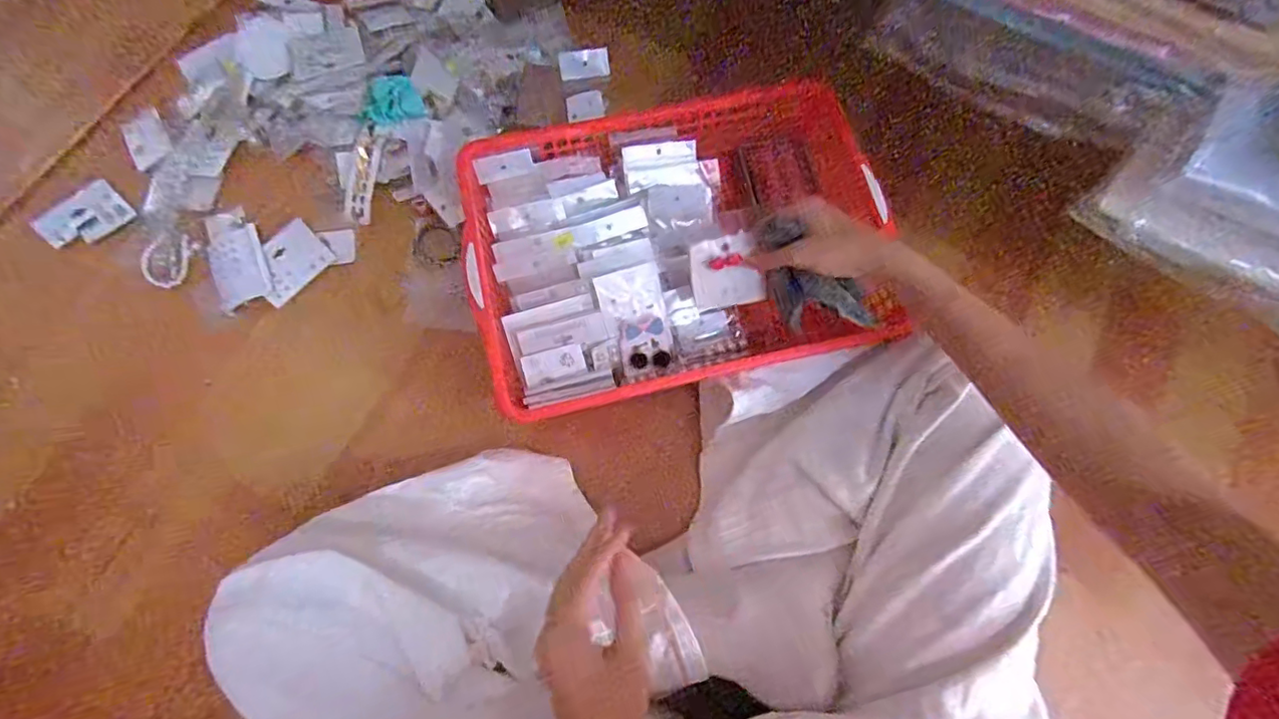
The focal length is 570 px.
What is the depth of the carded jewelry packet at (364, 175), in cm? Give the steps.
Edges: (371, 137), (354, 223)
Real size ≈ 9.9 cm
Size in the image = √((371 - 354)² + (223 - 137)²) = 88 px
Depth = focal length × real size / size in the image = 570 × 9.9 / 88 = 64.1 cm
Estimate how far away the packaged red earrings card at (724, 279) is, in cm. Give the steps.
Edges: (717, 237), (734, 306)
Real size ≈ 6.7 cm
Size in the image = √((734 - 717)² + (306 - 237)²) = 71 px
Depth = focal length × real size / size in the image = 570 × 6.7 / 71 = 53.8 cm
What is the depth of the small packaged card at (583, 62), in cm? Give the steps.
Edges: (558, 67), (609, 61)
Real size ≈ 6.1 cm
Size in the image = √((609 - 558)² + (67 - 61)²) = 51 px
Depth = focal length × real size / size in the image = 570 × 6.1 / 51 = 68.2 cm
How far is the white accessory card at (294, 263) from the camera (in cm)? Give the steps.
Edges: (265, 299), (327, 246)
Real size ≈ 9.0 cm
Size in the image = √((327 - 265)² + (299 - 246)²) = 82 px
Depth = focal length × real size / size in the image = 570 × 9.0 / 82 = 62.6 cm
